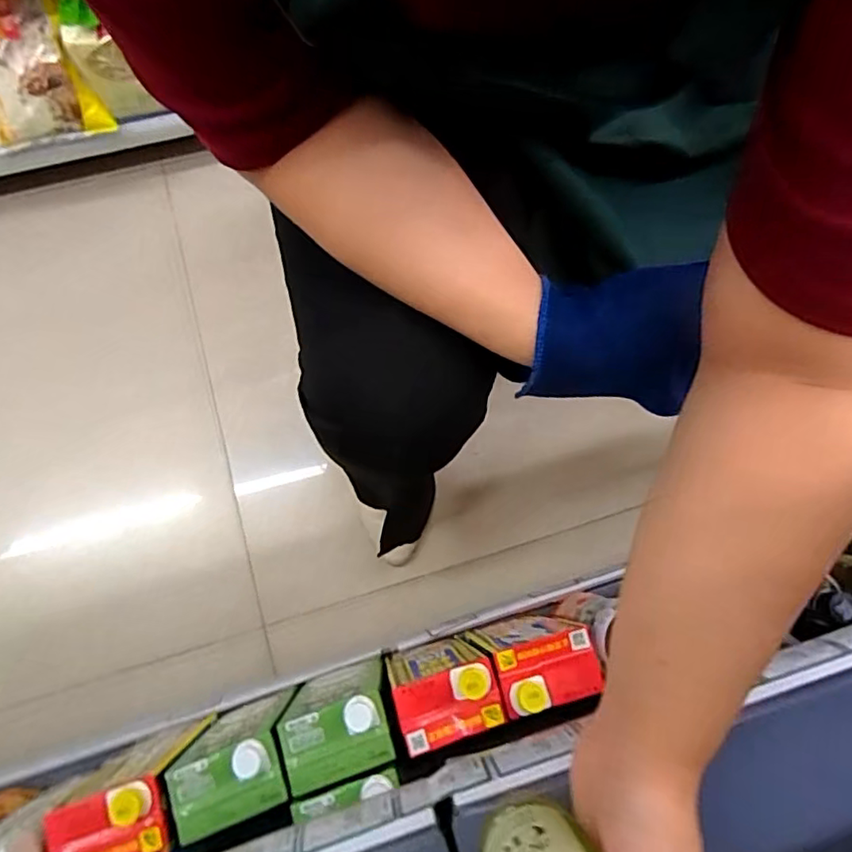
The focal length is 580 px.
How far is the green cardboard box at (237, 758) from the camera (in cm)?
56.5
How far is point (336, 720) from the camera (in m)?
0.53
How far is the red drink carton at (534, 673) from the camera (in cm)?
59.3
